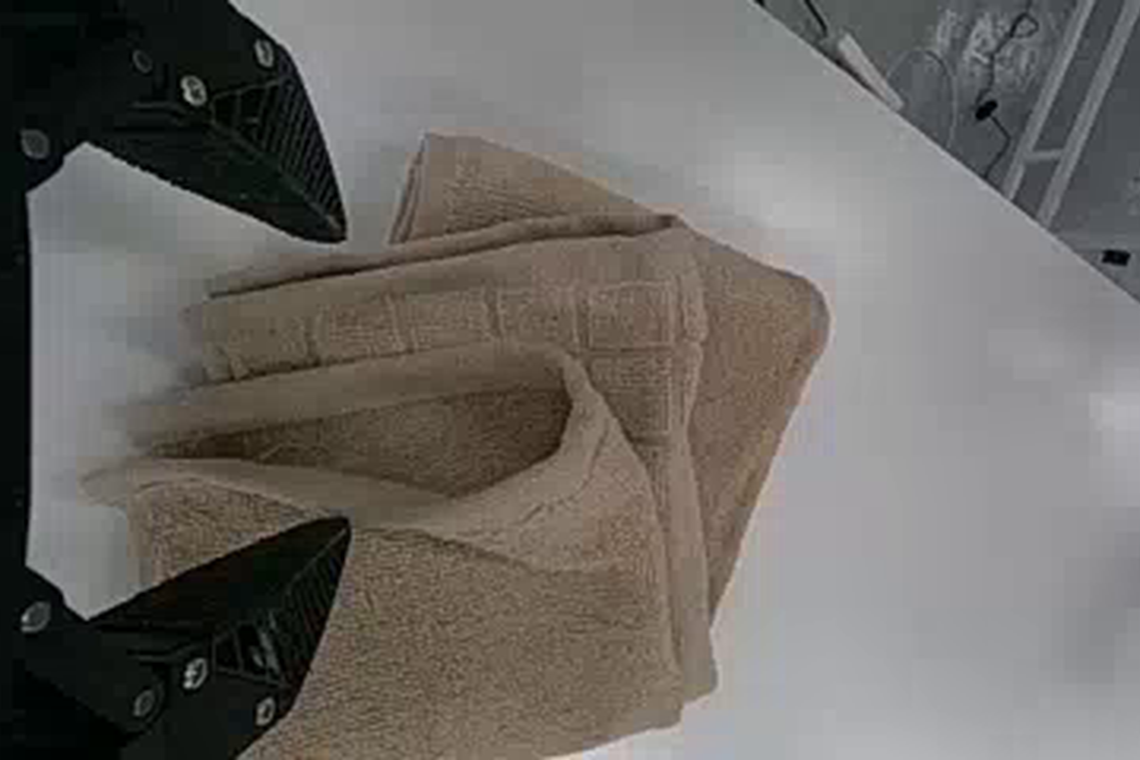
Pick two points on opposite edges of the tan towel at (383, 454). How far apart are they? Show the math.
Actual span ≈ 22.6 cm
Endpoints: (186, 389), (734, 570)
Span in the image = √((734 - 186)² + (570 - 389)²) = 577 px
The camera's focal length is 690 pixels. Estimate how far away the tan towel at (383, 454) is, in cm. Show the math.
Depth = focal length × actual span / span in the image = 690 × 22.6 / 577 = 27.0 cm
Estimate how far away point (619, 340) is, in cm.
24.3
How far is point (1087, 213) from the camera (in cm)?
175.6
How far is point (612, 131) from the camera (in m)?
0.27
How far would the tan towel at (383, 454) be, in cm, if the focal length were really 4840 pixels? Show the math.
Depth = focal length × actual span / span in the image = 4840 × 22.6 / 577 = 189.6 cm
